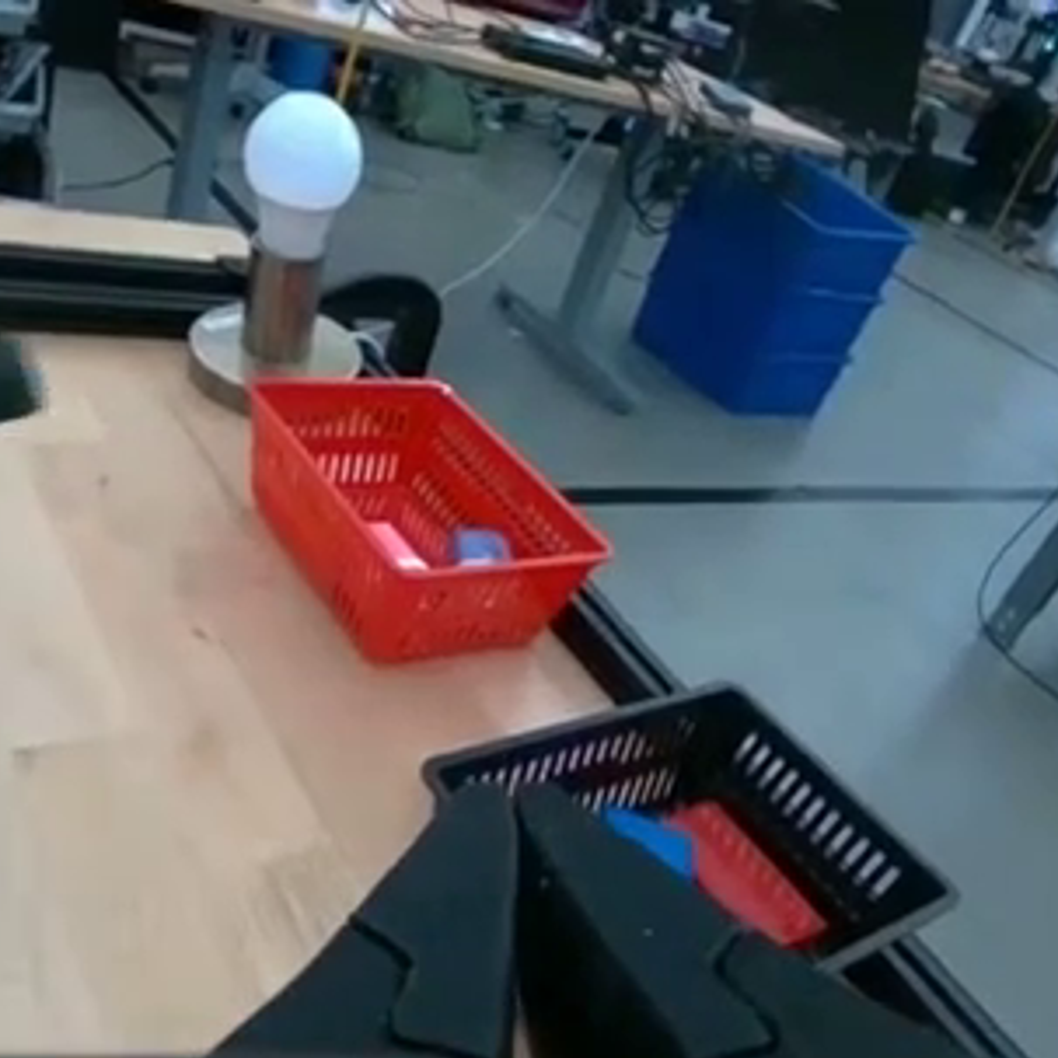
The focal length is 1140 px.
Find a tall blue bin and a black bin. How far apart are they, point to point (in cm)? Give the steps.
Tall blue bin: at (769, 277), depth ~ 301.4 cm
Black bin: at (721, 815), depth ~ 43.3 cm
Difference across the image ~ 134.8 cm
Depth difference = 301.4 - 43.3 = 258.1 cm
Distance = sqrt(difference across the image**2 + depth difference**2) = sqrt(134.8**2 + 258.1**2) = 291.2 cm
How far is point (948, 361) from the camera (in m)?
4.234
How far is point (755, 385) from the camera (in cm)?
318.0
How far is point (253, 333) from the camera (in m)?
0.614
